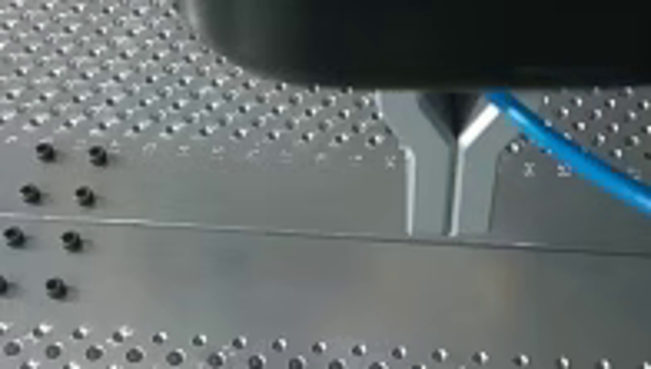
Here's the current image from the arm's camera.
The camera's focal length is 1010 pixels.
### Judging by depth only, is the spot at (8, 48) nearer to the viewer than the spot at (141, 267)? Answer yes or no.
no

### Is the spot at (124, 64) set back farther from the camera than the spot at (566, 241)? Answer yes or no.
yes

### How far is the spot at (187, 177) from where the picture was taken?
57.1 cm or so.

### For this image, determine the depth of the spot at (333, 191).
Depth: 56.3 cm.

